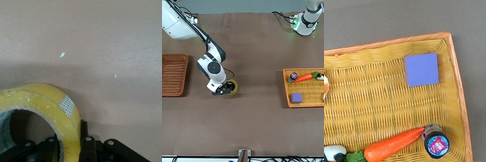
Taking 400 millimeters as the threshold, is the point at (462,138) beyond it from the camera?
Answer:
yes
Please report the distance between the lens and the tray near (367,50). (in millimetres) Leave out the unit.
Answer:
509
Straight-line distance, the point at (462,138) to the point at (429,39), in millimetres? Leave out the unit.
Answer:
211
